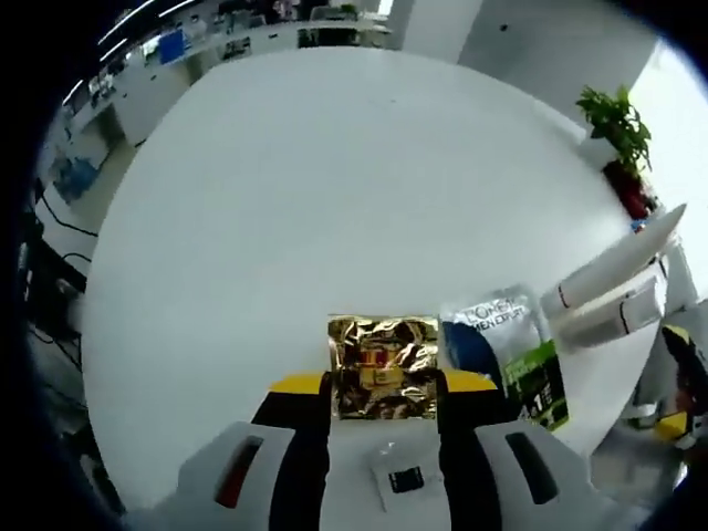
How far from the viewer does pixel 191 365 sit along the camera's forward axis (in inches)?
4.88

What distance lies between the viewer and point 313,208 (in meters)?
0.197

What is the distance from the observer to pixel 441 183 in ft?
0.791

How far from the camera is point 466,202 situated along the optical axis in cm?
23.4

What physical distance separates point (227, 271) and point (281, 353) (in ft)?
0.261

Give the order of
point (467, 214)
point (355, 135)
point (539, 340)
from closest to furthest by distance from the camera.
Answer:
point (539, 340) → point (467, 214) → point (355, 135)

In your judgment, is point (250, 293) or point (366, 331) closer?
point (366, 331)

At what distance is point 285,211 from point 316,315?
0.320 feet

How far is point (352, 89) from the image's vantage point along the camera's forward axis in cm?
32.7

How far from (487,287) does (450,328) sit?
0.057m

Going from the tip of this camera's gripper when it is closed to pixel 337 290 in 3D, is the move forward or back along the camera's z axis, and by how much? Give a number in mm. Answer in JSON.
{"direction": "forward", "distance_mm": 46}

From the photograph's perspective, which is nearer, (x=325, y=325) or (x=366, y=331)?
(x=366, y=331)

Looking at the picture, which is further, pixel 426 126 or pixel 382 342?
pixel 426 126

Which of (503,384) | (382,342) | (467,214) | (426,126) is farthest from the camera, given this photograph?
(426,126)

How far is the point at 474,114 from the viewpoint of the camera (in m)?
0.368

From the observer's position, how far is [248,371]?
0.134 m

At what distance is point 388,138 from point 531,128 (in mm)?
493

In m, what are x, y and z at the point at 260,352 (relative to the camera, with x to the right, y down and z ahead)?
(-0.080, 0.055, 0.141)

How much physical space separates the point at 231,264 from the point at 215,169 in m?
0.136

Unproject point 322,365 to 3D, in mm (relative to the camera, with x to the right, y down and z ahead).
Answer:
(-36, 62, 146)

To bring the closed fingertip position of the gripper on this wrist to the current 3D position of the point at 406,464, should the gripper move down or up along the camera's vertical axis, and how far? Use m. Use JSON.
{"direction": "down", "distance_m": 0.083}

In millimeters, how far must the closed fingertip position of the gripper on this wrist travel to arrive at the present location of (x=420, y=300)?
71

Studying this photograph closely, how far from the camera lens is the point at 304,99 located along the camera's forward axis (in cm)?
29.0

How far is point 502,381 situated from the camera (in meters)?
0.154

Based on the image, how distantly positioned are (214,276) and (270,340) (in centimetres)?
7.3

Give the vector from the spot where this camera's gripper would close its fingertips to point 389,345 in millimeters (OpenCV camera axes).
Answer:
(10, -10, 1)

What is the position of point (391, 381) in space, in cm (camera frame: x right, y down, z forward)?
(0.8, 5.9, 11.8)
